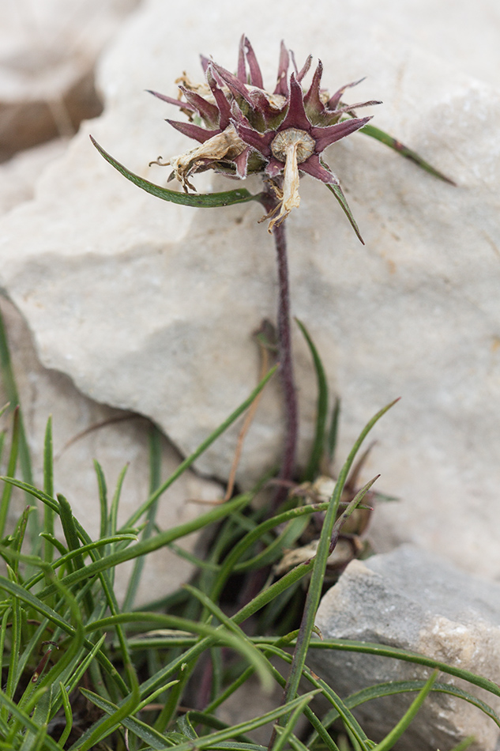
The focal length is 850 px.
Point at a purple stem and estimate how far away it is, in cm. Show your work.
Location: (284, 366)
Edges: (282, 221), (282, 501)
Apparent size = 501 - 221 = 280 px
True size ≈ 4.7 cm
Depth = focal length × true size / apparent size = 850 × 4.7 / 280 = 14.3 cm
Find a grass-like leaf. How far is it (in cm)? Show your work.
Location: (325, 556)
Edges: (287, 699), (391, 402)
Apparent size = √((391 - 287)² + (699 - 402)²) = 315 px
True size ≈ 4.0 cm
Depth = focal length × true size / apparent size = 850 × 4.0 / 315 = 10.8 cm
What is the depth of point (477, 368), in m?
0.15
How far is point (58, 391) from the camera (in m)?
0.15
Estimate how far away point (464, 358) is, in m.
0.15
